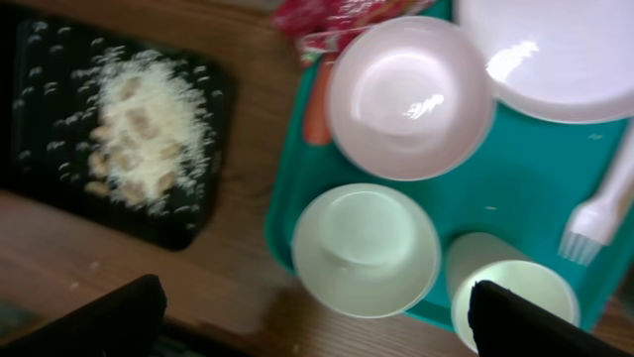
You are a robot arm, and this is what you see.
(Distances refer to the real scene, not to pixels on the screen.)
how far between pixel (276,67) and pixel (540,107)
No need to be exact. Reply in plain English. Answer: The estimated distance from pixel (540,107) to pixel (276,67) is 224 mm.
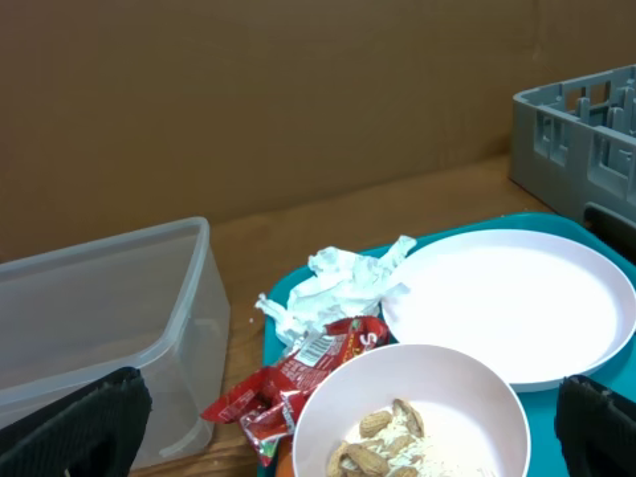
how far between pixel (74,308) and pixel (419,81)
No need to be exact. Reply in plain English. Answer: The estimated distance from pixel (419,81) to pixel (74,308) is 467 mm.
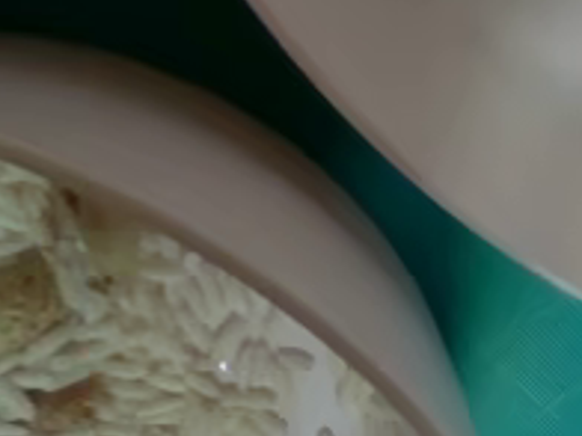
how far between pixel (141,306) and pixel (414,176)
No need to be exact. Reply in plain English. Answer: The estimated distance from pixel (414,176) to pixel (141,306) is 43 mm.
